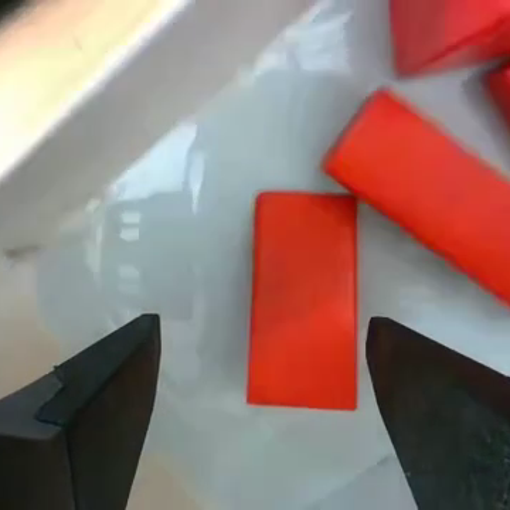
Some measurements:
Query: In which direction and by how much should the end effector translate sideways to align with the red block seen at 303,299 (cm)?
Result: right 1.4cm
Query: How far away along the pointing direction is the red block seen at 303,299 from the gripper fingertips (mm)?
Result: 28mm
